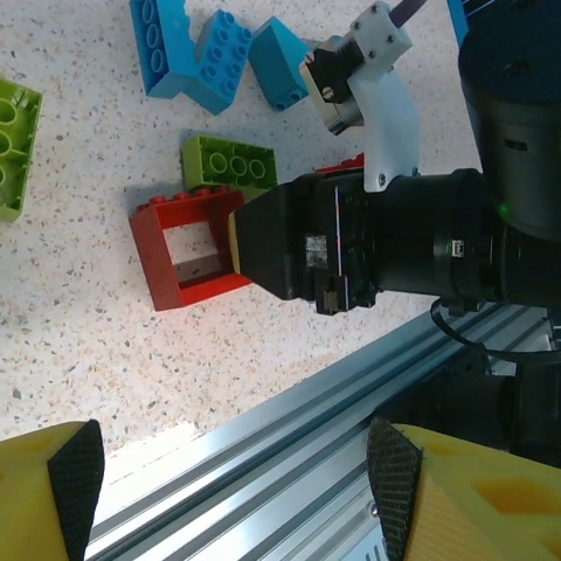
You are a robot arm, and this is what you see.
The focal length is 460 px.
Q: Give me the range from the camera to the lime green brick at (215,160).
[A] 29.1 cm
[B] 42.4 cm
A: A
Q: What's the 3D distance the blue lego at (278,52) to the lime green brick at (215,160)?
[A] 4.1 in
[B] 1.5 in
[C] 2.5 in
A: A
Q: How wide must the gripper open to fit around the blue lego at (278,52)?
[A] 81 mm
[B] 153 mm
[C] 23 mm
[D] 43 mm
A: D
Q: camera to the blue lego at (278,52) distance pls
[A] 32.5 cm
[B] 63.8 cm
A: A
